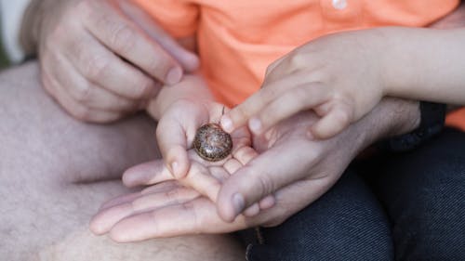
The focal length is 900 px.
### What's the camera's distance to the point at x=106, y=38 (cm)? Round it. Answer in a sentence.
It's roughly 68 cm from the lens.

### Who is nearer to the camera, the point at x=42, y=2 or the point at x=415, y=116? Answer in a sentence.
The point at x=415, y=116 is the nearer one.

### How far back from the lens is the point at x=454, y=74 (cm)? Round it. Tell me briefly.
Somewhere near 61 cm.

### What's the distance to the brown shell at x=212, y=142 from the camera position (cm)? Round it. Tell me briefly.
Roughly 59 cm from the viewpoint.

